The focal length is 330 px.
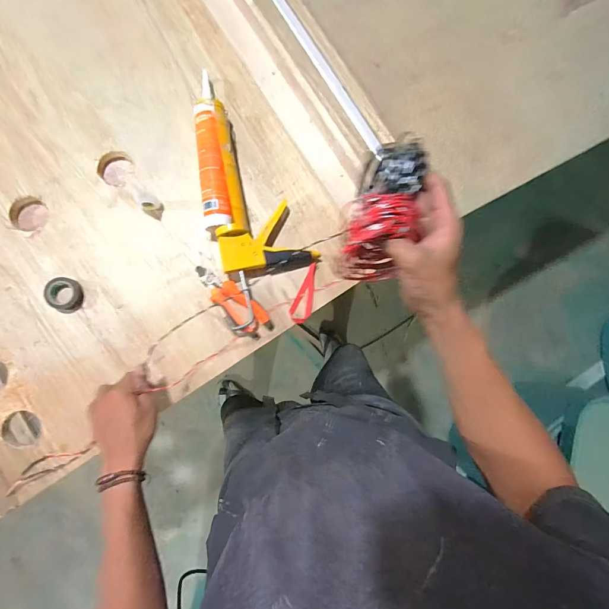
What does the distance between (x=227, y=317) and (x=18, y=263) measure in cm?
36.2

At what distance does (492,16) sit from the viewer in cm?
73.9

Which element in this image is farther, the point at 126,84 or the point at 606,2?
the point at 606,2

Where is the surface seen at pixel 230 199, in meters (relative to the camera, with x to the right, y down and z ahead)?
(-0.124, -0.174, 0.546)

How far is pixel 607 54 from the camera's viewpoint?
803 millimetres

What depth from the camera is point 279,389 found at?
1.471 m

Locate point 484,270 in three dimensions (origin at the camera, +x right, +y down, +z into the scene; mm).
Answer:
(905, -172, 1653)

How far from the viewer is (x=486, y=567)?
0.184 m

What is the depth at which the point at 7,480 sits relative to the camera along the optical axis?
51.9cm

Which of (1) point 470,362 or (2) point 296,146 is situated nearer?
(1) point 470,362

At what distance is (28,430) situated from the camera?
0.547 m

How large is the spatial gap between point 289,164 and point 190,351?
1.274 ft

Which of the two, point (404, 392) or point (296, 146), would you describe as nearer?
point (296, 146)

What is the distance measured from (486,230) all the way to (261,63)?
1391mm

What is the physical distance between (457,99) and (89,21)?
73.2 cm

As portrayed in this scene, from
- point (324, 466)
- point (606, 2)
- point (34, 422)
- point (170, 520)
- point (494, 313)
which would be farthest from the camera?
point (494, 313)

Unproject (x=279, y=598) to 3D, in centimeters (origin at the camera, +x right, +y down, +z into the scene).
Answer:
(-1.7, 19.8, 22.2)

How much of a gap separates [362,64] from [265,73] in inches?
8.22

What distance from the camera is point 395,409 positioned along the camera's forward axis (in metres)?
0.514

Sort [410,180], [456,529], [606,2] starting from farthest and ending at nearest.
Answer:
1. [606,2]
2. [410,180]
3. [456,529]

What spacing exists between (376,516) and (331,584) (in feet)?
0.189

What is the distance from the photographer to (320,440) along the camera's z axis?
1.295 ft

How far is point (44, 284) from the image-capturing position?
550 millimetres
